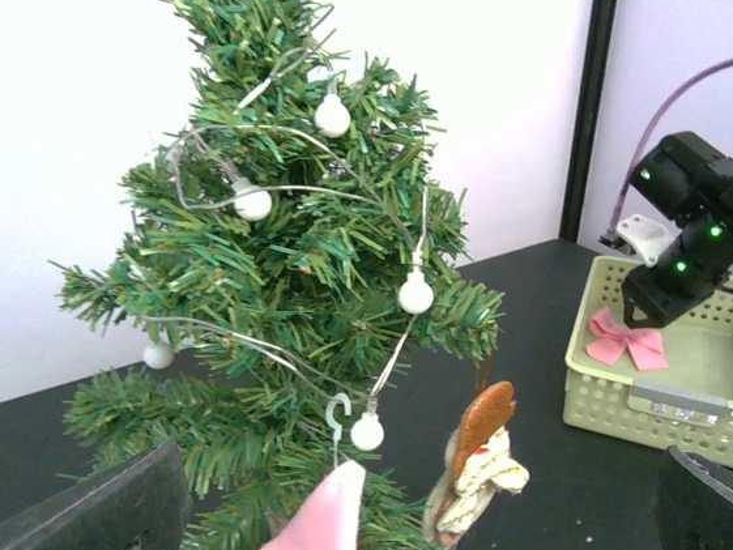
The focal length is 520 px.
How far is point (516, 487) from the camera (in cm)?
29.8
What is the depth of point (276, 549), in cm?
21.4
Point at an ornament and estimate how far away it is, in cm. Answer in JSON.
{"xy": [332, 118], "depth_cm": 22.2}
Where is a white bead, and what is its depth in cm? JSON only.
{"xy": [367, 431], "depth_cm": 23.5}
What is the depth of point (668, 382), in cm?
60.6
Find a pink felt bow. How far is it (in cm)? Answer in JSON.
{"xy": [643, 342], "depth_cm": 65.8}
